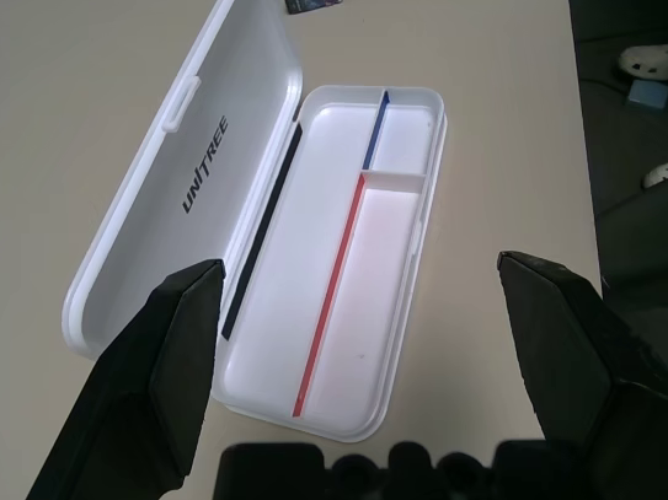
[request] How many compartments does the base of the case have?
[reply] The base of the case has three compartments.
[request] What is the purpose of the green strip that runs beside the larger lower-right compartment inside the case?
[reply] The strip beside that compartment is red rather than green, and it runs along the divider separating it from the long compartment.
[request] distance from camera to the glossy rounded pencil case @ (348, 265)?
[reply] ~25.4 cm
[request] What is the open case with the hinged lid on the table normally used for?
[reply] It is normally used for storing small items such as pens and pencils.
